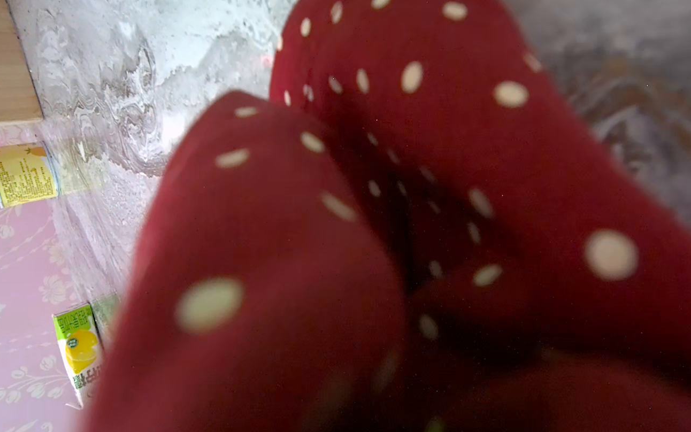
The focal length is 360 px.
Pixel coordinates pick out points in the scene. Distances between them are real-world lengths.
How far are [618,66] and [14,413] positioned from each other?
895mm

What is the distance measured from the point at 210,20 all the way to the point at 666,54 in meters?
0.141

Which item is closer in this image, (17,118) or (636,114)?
(636,114)

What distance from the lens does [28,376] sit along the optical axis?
62.8 cm

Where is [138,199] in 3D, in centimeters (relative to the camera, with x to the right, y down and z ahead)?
(-14.8, -1.1, 25.3)

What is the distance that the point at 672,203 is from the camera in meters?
0.062

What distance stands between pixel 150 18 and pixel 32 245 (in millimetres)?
673

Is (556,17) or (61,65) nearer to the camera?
(556,17)

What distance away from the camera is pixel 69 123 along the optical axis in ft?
1.137

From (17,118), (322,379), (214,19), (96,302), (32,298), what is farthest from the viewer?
(32,298)

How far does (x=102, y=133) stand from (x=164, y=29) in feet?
0.510

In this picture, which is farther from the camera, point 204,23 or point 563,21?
point 204,23

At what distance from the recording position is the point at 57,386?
655 millimetres

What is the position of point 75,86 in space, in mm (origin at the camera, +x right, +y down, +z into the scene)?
(-236, -105, 303)

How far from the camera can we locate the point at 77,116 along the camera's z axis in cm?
31.9

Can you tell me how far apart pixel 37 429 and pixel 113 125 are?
67.9 cm

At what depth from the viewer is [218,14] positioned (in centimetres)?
13.4

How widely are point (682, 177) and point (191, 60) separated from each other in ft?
0.551

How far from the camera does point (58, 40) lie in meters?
0.304

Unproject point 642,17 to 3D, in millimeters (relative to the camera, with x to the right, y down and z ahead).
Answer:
(47, -30, 58)

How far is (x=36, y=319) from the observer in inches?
25.10

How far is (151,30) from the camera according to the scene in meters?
0.176

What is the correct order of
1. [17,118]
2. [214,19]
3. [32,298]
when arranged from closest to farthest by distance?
[214,19]
[17,118]
[32,298]
